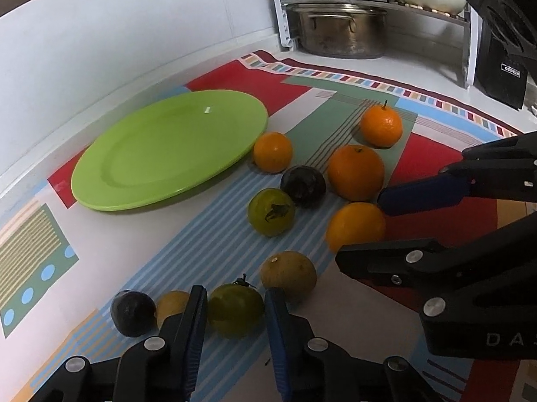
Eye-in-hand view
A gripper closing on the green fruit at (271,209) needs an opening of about 2.9 centimeters.
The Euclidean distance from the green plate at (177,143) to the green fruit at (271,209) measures 16.2 centimeters.
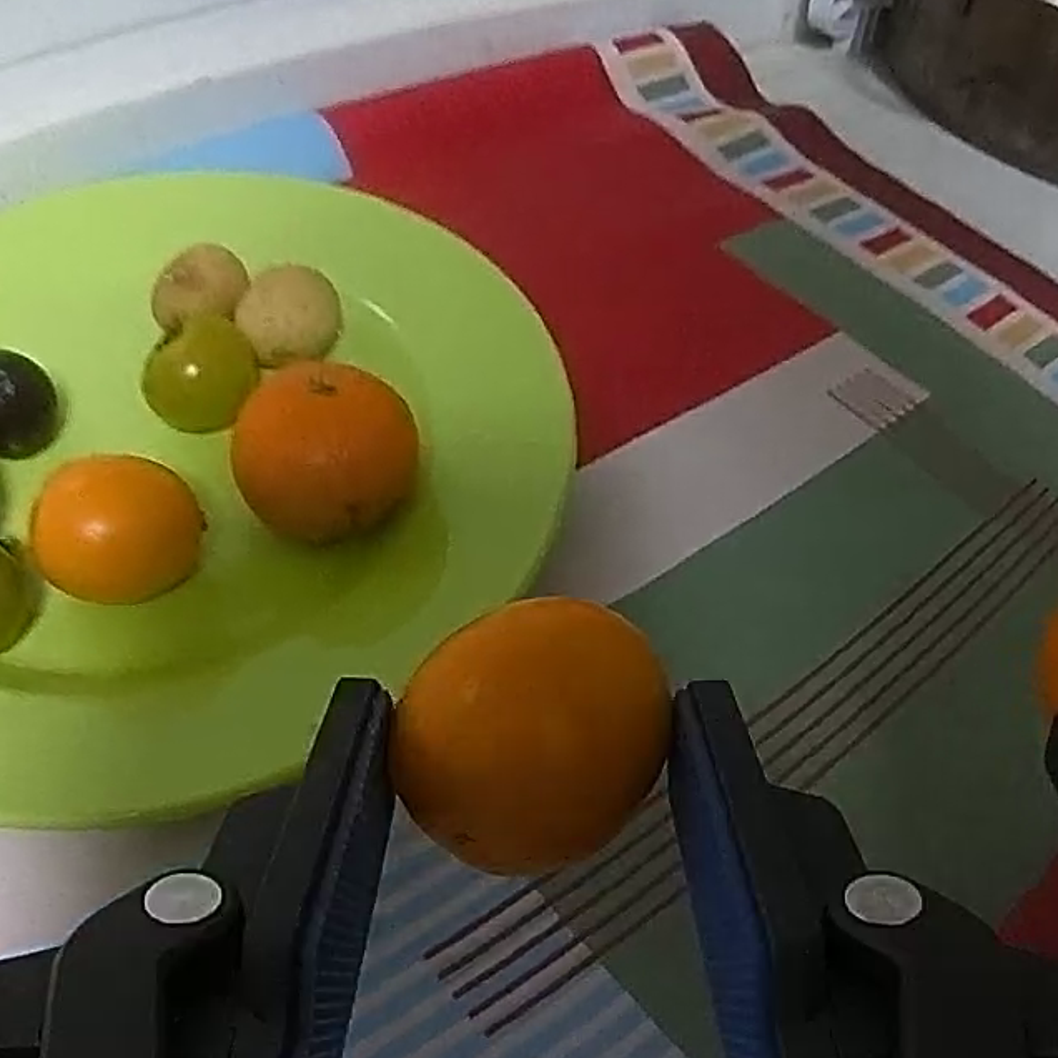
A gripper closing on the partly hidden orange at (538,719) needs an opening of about 3.0 centimeters.
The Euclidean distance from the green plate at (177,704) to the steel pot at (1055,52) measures 41.3 centimeters.
